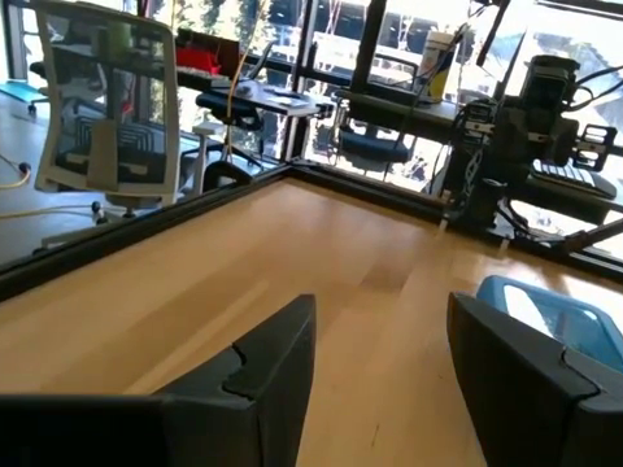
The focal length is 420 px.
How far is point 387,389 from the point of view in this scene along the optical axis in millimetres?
353

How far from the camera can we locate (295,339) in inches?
3.11

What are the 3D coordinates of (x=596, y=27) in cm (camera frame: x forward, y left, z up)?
(274.3, -194.4, 140.5)

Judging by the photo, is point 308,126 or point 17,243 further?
point 308,126

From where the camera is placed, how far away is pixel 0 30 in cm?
356.0

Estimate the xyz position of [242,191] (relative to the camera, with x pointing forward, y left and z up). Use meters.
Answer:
(0.666, 0.107, 0.066)

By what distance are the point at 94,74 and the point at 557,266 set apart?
1596mm

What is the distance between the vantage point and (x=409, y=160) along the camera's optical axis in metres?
2.42

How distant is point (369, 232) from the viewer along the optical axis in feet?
2.15

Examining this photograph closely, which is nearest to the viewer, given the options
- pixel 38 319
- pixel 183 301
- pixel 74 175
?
pixel 38 319

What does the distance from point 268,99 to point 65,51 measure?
858 millimetres

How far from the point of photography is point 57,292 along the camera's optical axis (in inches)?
14.69

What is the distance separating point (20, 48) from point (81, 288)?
4.23 meters

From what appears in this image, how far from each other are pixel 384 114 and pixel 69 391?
94.7cm

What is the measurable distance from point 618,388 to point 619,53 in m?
3.58

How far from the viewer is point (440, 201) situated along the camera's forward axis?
2.574 ft

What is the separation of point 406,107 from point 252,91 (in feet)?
4.37

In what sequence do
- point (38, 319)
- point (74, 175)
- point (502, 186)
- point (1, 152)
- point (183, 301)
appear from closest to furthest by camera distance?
point (38, 319), point (183, 301), point (502, 186), point (74, 175), point (1, 152)

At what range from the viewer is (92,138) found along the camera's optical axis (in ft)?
5.24

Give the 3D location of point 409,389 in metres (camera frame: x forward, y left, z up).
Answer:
(0.358, -0.085, -0.136)

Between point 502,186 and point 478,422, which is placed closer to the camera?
point 478,422

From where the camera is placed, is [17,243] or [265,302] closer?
[265,302]

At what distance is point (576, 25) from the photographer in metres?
2.79
